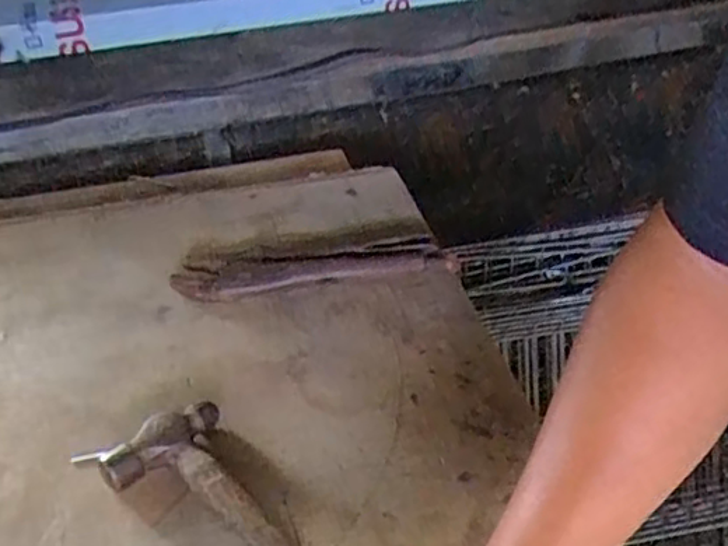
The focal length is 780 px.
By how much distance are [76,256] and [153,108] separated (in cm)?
22.0

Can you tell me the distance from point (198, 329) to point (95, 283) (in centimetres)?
10.8

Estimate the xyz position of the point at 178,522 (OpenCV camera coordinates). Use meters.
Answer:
(-0.111, 0.150, 0.471)

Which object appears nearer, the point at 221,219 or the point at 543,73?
the point at 221,219

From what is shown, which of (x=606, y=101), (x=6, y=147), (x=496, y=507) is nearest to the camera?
(x=496, y=507)

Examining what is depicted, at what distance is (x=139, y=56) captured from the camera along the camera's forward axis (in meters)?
0.895

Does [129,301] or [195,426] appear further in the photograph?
[129,301]

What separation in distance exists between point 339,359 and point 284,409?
0.059 meters

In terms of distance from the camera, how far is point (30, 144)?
2.648 feet

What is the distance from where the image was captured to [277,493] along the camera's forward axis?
488 millimetres

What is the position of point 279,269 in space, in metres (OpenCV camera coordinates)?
(-0.069, -0.003, 0.645)

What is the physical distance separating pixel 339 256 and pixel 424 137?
38.1 cm

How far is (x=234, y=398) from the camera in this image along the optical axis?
1.801 feet

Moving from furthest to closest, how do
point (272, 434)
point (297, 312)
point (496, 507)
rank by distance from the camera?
point (297, 312) → point (272, 434) → point (496, 507)

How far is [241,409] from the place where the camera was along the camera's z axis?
0.541m

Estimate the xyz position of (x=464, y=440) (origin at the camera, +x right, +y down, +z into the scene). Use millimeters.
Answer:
(66, 111, 517)

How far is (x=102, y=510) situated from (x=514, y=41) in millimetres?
706

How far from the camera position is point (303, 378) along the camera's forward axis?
1.843 ft

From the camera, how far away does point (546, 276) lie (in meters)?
1.109

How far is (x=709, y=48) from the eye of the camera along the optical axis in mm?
1031

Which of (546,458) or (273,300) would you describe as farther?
(273,300)

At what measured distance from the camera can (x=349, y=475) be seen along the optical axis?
49.7 centimetres

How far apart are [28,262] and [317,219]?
0.249 m
